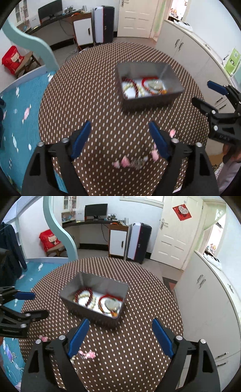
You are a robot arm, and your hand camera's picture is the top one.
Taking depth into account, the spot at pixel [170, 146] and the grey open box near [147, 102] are 12.5 cm apart.
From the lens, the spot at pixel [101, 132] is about 18.5 cm away.
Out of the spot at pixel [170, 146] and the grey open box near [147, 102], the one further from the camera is the grey open box near [147, 102].
